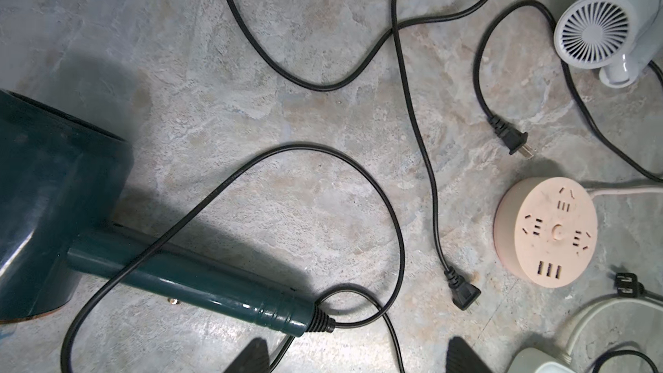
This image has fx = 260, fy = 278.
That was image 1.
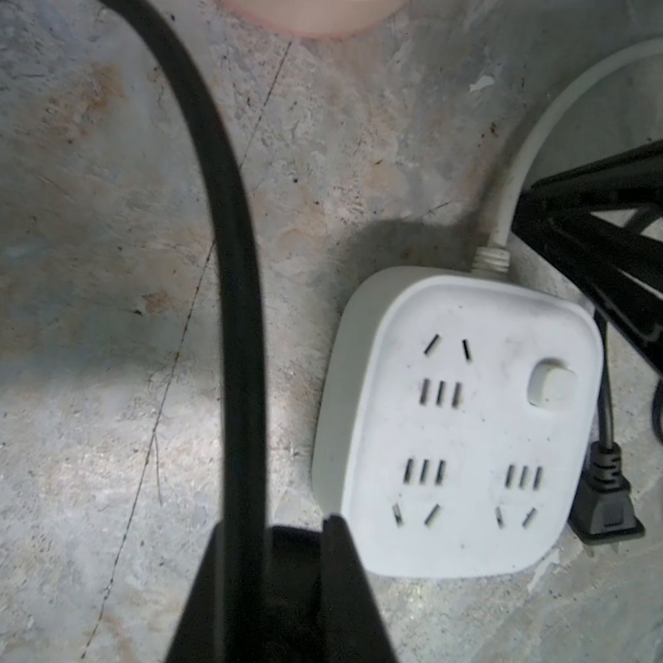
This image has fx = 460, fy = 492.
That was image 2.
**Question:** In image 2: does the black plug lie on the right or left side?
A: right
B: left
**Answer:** A

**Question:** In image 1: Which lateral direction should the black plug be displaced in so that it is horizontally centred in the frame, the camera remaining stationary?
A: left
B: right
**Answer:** A

